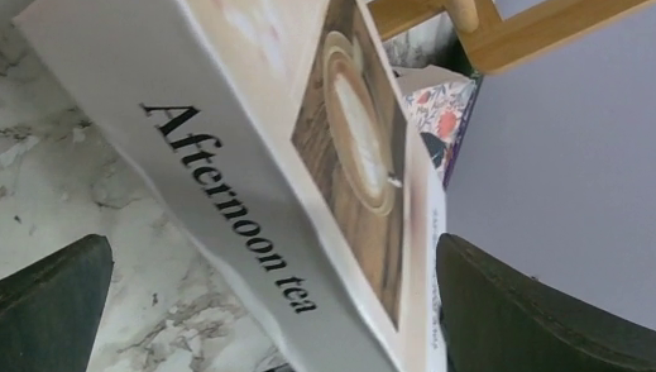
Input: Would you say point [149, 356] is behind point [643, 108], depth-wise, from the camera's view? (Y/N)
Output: N
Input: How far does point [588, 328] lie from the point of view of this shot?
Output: about 3.3 in
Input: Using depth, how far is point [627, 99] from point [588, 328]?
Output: about 30.5 in
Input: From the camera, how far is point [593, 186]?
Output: about 29.8 in
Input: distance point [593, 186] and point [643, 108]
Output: about 4.8 in
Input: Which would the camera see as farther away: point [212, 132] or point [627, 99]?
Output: point [627, 99]
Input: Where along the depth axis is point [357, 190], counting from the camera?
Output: about 7.4 in
